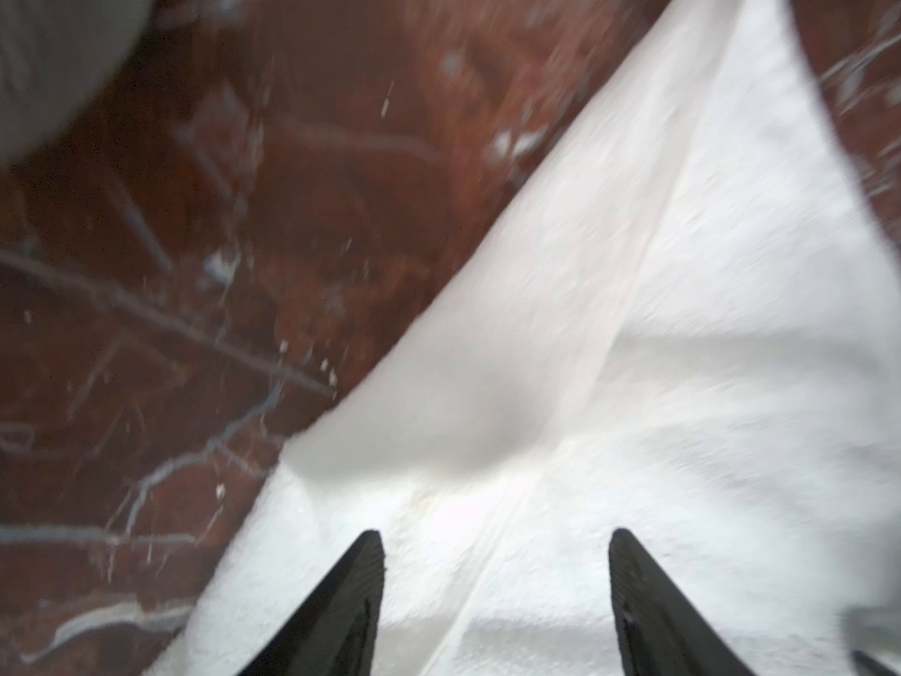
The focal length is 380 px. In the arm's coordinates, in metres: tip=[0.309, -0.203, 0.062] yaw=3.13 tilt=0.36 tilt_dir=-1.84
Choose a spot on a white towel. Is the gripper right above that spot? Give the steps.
White towel: pixel (661, 369)
Going straight down, the gripper lands at: (477, 453)
Gap right in the image ≈ 0.075 m
Gap up in the image ≈ 0.031 m
Image right, in the arm's axes = (cos(yaw), sin(yaw)) = (cos(3.13), sin(3.13)) = (-1.000, 0.012)
Image up, in the arm's axes = (-sin(yaw), cos(yaw)) = (-0.012, -1.000)
Move = gap right × image right + gap up × image up = 0.075 × (-1.000, 0.012) + 0.031 × (-0.012, -1.000) = (-0.075, -0.030) m
Target = tip + move = (0.309, -0.203) + (-0.075, -0.030) = (0.234, -0.233) m
Distance to move = √((-0.075)² + (-0.030)²) = 0.081 m
Lined up (within 0.02 m)? 0.081 ≥ 0.02, so no
